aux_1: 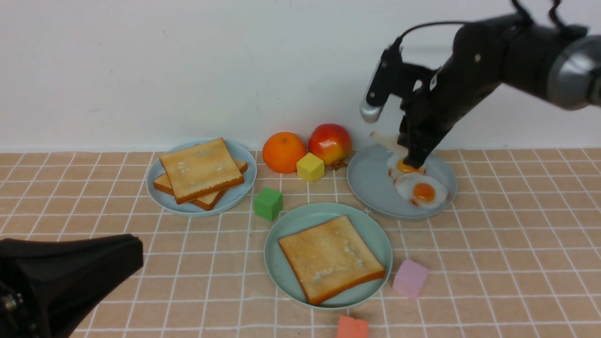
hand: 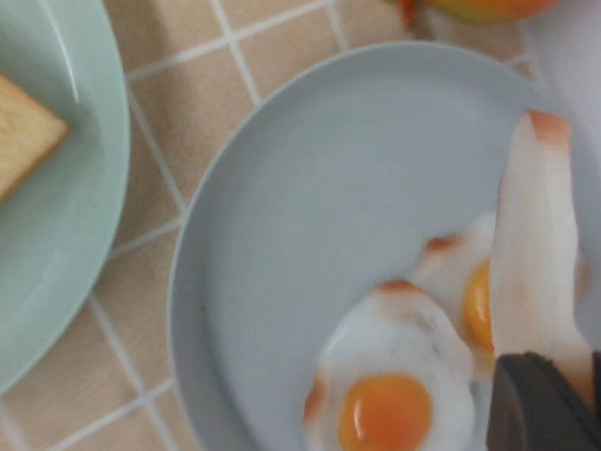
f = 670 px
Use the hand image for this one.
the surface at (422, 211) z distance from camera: 277mm.
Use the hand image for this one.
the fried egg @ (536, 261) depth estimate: 128mm.
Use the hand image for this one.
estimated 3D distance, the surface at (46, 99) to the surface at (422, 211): 150mm.
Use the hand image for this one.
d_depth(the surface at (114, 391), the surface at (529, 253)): 100mm.
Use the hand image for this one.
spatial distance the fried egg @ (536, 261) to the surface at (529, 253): 4mm.
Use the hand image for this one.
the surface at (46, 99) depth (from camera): 216mm.
